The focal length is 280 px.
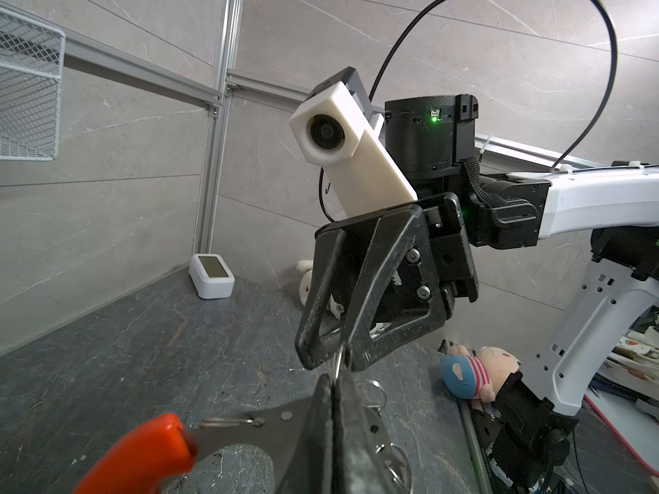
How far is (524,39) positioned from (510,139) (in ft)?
0.613

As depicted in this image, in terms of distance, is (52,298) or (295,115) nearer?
(295,115)

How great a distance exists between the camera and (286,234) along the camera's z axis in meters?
0.775

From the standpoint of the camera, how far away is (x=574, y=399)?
0.368m

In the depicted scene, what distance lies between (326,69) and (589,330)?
2.194ft

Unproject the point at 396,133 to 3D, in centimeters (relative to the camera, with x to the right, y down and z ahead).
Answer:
(5.4, -8.6, 21.8)

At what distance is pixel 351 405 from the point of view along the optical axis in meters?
0.078

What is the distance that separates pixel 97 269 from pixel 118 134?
240mm

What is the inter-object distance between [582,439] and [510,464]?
0.275 m

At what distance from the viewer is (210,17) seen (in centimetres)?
60.9

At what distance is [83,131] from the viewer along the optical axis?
0.445m

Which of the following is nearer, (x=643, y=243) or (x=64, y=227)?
(x=643, y=243)

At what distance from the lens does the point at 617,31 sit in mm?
511

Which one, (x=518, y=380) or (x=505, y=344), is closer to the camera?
(x=518, y=380)

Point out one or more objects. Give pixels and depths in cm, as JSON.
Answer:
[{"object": "doll", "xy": [475, 376], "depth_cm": 54.6}]

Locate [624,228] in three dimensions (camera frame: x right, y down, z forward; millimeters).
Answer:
(359, -21, 327)

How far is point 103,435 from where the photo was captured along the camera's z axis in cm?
35.6

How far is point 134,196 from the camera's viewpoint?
1.867ft
